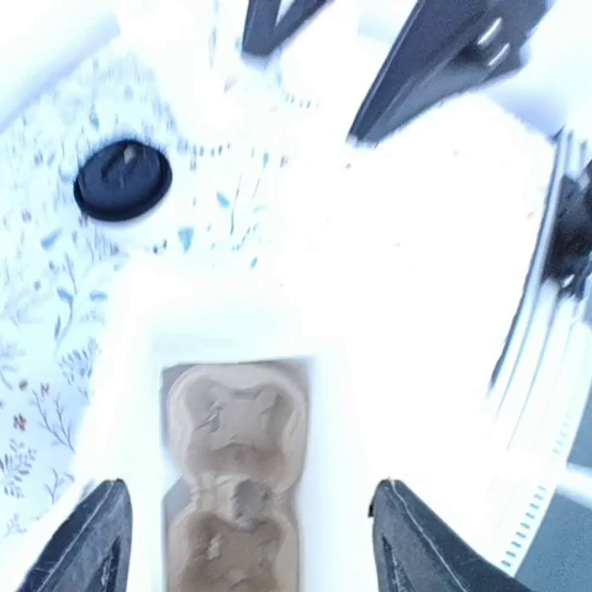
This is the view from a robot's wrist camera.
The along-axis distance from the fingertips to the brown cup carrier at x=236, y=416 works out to 0.23m.
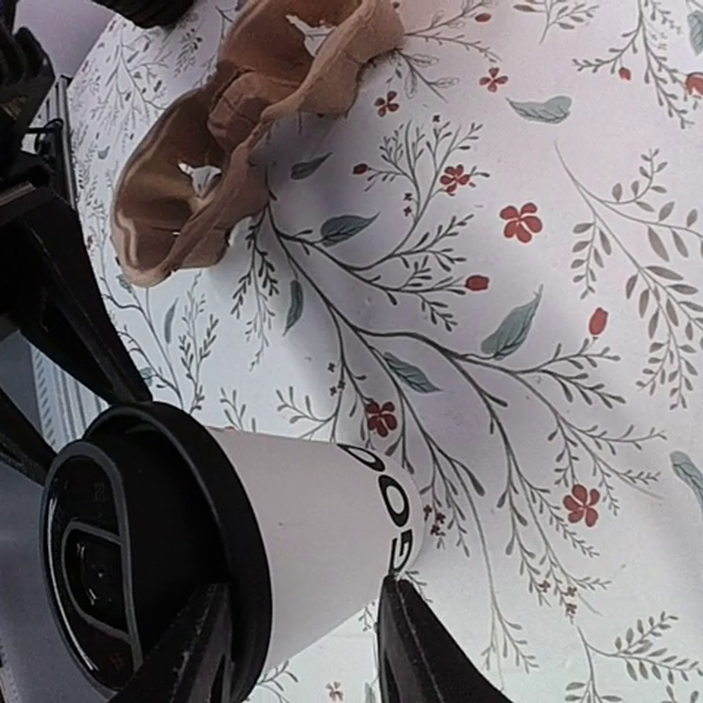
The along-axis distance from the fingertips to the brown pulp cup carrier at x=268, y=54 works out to 0.23m.
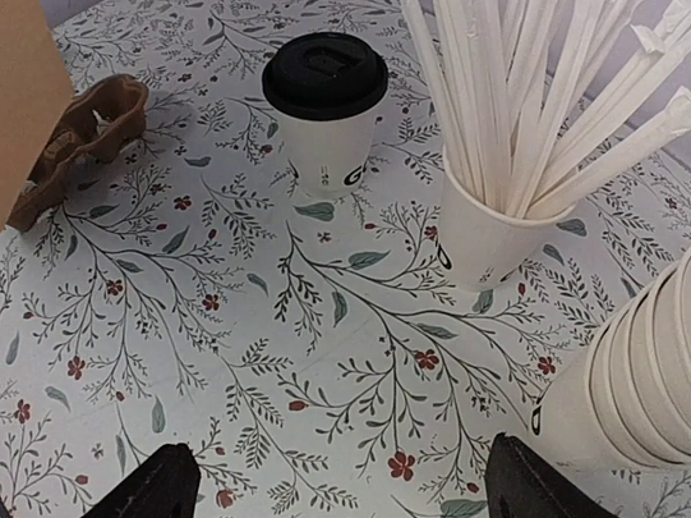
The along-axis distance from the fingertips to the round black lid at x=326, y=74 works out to 0.23m.
